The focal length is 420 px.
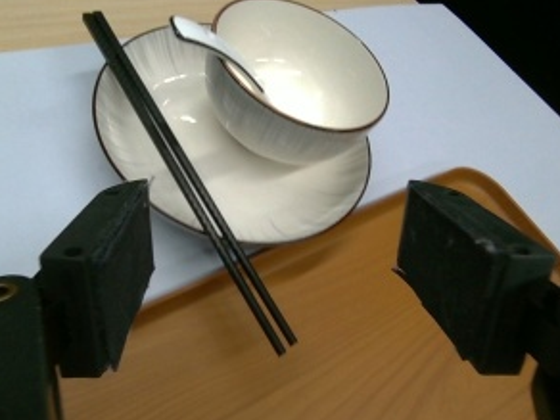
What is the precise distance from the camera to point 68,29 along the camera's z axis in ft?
1.00

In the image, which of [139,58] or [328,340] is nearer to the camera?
[328,340]

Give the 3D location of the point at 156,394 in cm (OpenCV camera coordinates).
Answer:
(-5.8, 8.6, 19.0)

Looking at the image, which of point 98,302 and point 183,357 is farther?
point 183,357

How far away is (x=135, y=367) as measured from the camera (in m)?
0.19

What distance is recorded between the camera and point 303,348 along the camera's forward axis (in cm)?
22.8

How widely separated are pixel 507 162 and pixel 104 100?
352 mm

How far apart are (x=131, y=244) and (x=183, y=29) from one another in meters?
0.14

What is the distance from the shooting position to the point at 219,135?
280 millimetres

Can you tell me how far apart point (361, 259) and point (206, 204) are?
114 millimetres

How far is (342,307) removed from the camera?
0.25 metres

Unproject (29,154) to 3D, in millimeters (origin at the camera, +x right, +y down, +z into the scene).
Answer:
(-146, -32, 232)

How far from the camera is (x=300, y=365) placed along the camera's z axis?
22.3 cm

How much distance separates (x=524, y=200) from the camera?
37.7 cm

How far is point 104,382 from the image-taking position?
0.18 metres

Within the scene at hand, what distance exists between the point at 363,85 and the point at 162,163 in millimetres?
139

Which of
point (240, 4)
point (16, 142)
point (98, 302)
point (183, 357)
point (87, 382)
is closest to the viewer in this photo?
point (98, 302)

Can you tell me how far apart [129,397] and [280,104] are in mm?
198

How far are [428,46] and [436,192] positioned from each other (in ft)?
1.38

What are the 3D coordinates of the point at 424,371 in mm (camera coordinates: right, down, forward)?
(84, 94, 249)

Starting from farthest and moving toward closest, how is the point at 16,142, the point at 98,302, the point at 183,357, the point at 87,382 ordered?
1. the point at 16,142
2. the point at 183,357
3. the point at 87,382
4. the point at 98,302

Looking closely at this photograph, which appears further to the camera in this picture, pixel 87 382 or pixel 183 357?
pixel 183 357

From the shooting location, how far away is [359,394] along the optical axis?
227 millimetres
